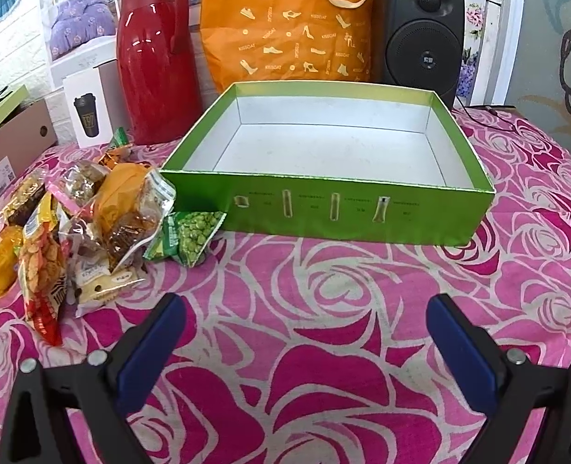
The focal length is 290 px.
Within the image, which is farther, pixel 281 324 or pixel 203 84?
pixel 203 84

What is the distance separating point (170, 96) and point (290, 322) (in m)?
0.37

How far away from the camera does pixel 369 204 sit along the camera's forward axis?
20.6cm

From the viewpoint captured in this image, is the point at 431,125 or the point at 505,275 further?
the point at 431,125

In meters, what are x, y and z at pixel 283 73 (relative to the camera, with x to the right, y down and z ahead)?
(-0.006, -0.235, 0.377)

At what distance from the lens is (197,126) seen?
10.79 inches

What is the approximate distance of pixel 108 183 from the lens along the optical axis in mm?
259

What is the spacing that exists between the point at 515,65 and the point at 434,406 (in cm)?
65.2

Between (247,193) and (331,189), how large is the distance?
0.07 metres

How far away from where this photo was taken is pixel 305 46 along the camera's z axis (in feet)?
1.18

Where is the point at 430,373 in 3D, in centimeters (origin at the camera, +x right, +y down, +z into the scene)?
(9.2, 9.4, 15.1)

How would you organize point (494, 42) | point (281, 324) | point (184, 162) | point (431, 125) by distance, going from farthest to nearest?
point (494, 42)
point (431, 125)
point (184, 162)
point (281, 324)

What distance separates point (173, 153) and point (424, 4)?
35.6cm

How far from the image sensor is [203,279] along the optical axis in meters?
0.22

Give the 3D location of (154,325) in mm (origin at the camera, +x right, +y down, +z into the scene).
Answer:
(-44, 32, 86)

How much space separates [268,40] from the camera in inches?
13.50

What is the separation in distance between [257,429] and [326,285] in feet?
0.38

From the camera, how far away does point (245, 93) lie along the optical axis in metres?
0.36

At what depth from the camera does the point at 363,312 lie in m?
0.19

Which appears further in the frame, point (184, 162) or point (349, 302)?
point (184, 162)

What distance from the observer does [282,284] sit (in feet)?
0.71

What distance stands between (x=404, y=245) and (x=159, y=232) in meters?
0.21

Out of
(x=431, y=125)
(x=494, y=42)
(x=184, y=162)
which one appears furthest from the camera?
(x=494, y=42)
